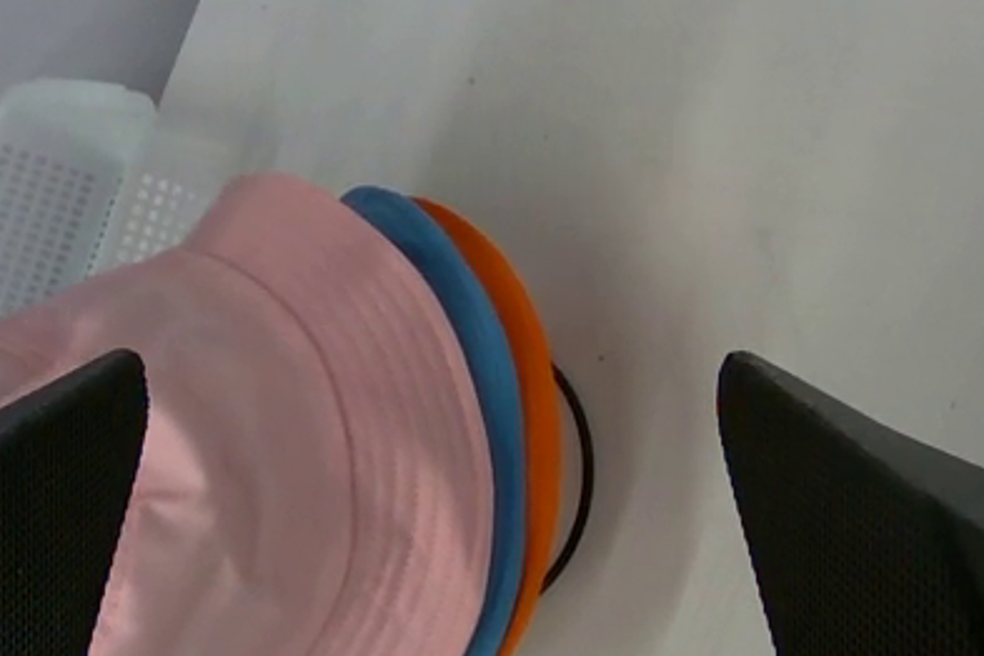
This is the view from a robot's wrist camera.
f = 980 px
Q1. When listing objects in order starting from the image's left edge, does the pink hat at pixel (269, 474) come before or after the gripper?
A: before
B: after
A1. A: before

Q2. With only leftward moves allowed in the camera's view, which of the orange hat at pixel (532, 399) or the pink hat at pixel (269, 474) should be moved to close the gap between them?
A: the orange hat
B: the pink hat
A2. A: the orange hat

